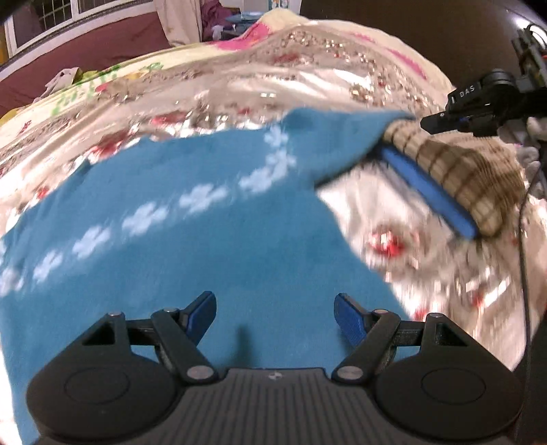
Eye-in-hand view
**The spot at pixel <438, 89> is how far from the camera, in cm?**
roughly 52 cm

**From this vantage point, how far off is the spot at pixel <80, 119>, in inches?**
roughly 17 in

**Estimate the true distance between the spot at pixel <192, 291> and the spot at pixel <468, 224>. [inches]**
roughly 14 in

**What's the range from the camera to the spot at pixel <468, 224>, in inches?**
roughly 11 in

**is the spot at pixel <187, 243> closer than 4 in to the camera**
no

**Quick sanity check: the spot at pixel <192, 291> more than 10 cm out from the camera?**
yes

